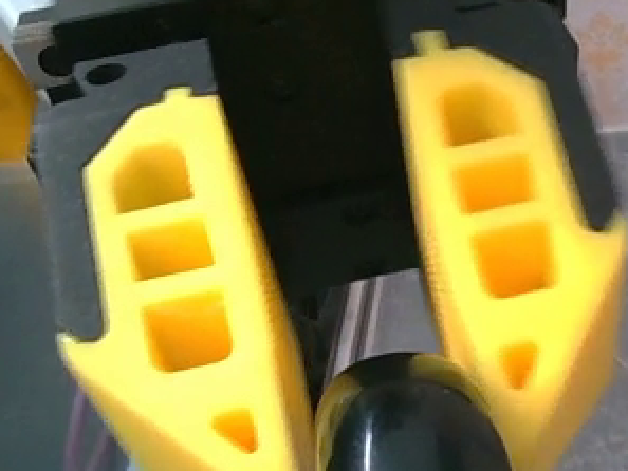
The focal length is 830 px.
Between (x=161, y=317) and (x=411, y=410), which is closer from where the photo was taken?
(x=411, y=410)

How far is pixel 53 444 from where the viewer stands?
0.547m

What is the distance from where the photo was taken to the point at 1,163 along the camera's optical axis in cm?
85.7

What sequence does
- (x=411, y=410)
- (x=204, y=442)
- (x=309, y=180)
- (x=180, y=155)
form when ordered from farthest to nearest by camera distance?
(x=309, y=180)
(x=180, y=155)
(x=204, y=442)
(x=411, y=410)

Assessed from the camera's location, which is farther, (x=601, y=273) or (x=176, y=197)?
(x=176, y=197)

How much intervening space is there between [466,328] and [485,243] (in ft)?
0.044

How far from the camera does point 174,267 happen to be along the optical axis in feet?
0.383

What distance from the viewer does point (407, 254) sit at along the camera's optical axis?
16.0 cm

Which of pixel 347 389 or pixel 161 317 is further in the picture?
pixel 161 317

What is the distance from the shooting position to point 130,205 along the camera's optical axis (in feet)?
0.396

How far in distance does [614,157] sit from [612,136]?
0.030m

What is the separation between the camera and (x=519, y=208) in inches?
4.33

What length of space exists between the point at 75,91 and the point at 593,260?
0.296 ft

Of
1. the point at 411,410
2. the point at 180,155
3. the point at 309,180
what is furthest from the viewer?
the point at 309,180

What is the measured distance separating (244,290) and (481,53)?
0.050 m

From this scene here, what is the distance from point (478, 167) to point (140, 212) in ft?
0.151

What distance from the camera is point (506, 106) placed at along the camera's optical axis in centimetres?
12.0

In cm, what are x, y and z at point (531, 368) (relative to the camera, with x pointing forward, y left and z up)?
(10.0, -2.7, -1.7)

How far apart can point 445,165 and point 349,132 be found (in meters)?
0.041

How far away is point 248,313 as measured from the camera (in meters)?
0.106

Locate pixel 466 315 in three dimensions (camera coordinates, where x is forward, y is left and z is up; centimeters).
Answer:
(10.3, -1.9, -1.0)

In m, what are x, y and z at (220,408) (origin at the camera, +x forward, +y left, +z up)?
(0.101, 0.011, -0.021)

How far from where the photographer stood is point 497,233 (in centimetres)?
10.9
